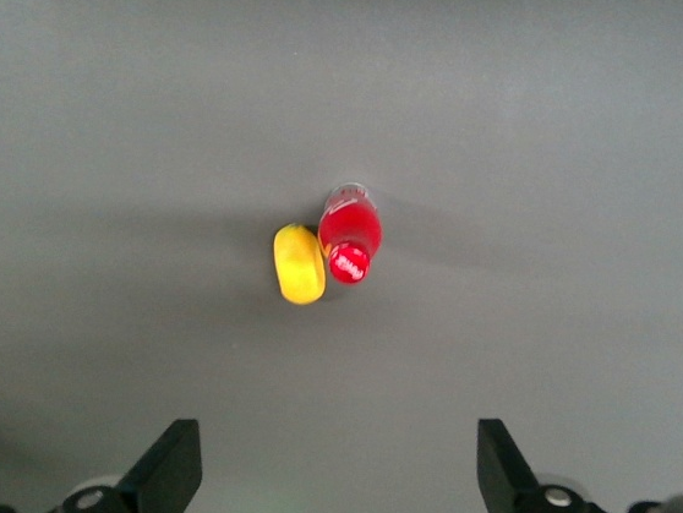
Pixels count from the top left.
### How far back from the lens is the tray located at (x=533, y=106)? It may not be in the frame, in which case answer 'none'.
none

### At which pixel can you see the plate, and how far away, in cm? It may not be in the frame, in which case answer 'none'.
none

